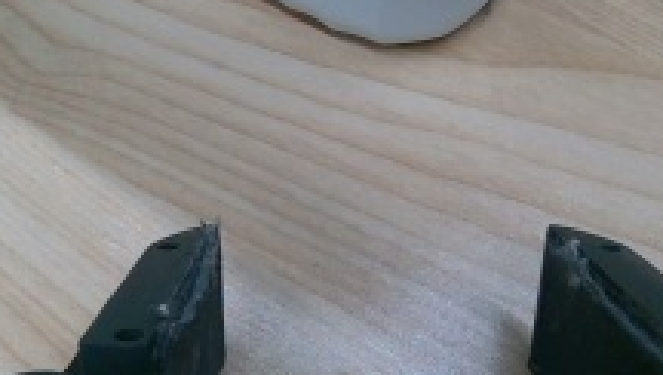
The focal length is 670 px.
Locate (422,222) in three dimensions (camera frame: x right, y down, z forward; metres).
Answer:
(0.016, 0.007, 0.121)

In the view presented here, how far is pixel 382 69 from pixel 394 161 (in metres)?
0.024

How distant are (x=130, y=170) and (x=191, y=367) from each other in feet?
0.198

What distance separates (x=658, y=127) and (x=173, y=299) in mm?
105

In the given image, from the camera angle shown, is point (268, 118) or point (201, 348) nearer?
point (201, 348)

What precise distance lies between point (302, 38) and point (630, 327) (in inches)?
3.85

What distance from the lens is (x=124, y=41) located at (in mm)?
148

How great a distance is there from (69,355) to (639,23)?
135 millimetres

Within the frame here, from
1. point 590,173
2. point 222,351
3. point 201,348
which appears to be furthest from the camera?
point 590,173

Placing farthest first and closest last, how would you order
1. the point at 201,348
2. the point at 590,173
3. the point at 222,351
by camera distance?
the point at 590,173 > the point at 222,351 > the point at 201,348

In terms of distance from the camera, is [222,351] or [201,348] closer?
[201,348]

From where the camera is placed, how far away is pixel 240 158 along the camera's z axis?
0.425ft

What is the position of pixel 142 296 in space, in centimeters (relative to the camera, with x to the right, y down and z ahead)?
(-2.2, 1.2, 7.5)

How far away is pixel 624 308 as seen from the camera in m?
0.075

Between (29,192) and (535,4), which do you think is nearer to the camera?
(29,192)

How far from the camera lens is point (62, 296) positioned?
11.3cm

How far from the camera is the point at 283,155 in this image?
0.130m

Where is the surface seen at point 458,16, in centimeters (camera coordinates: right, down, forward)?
(2.6, -3.5, 14.2)

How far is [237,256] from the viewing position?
117mm

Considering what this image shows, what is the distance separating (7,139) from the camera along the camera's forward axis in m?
0.132

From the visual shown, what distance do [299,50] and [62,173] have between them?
2.16 inches

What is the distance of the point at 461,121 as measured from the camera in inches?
5.31

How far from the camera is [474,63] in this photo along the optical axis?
0.144 metres
